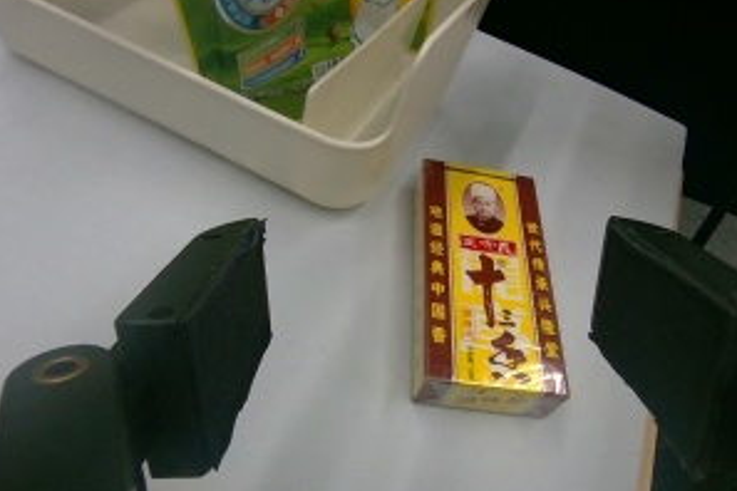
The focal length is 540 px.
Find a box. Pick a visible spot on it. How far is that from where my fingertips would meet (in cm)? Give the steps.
Where the fingertips would meet: at (423, 257), depth: about 10.8 cm
Box: at (490, 348), depth: about 21.4 cm
Forward = object depth - fingertip depth = 21.4 - 10.8 = 10.6 cm
Right of the fingertips: about 3.1 cm
Down from the fingertips: about 3.2 cm
Distance = sqrt(forward^2 + right^2 + down^2) = sqrt(10.6^2 + 3.1^2 + 3.2^2) = 11.5 cm
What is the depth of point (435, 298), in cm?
22.2
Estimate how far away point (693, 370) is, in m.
0.079
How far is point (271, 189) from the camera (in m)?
0.268
